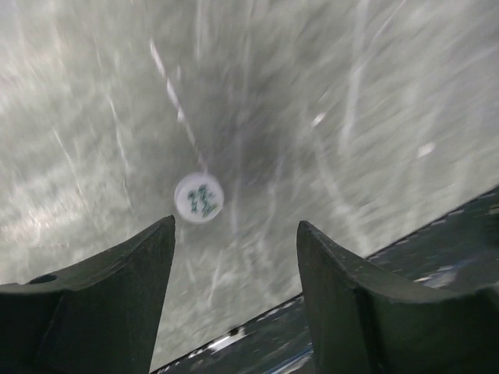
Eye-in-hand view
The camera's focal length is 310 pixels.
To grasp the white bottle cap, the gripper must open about 1.2in.
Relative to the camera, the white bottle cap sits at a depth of 7.9in.
